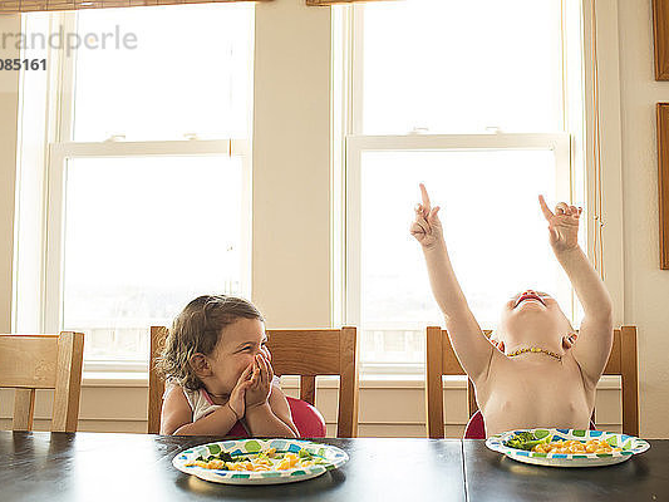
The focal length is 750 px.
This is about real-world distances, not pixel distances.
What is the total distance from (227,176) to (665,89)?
148 centimetres

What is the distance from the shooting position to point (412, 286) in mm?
2585

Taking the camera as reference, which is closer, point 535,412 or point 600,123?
point 535,412

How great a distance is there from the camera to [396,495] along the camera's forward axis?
3.15ft

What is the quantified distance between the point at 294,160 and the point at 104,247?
81 centimetres

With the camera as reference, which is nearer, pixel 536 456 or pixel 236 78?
pixel 536 456

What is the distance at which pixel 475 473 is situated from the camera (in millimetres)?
1063

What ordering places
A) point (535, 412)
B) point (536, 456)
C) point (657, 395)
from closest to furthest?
point (536, 456)
point (535, 412)
point (657, 395)

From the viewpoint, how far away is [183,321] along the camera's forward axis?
1.69m

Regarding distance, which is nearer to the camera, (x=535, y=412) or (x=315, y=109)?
(x=535, y=412)

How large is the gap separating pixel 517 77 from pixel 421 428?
125 centimetres

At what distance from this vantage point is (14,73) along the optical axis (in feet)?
8.67

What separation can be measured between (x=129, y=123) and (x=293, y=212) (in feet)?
2.52

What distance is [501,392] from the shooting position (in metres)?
1.49

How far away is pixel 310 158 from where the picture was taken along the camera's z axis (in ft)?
8.19

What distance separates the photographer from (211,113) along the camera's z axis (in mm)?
2748

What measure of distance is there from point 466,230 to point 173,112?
3.77ft

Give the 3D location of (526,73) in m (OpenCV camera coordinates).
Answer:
(0.67, -0.62, 2.63)

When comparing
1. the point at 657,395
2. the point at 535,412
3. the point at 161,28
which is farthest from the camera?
the point at 161,28

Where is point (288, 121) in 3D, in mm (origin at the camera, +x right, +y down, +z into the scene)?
(-155, -433, 2513)

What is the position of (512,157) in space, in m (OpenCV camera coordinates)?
(0.61, -0.32, 2.59)

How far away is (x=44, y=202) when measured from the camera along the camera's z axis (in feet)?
9.08

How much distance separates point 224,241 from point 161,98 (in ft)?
2.03
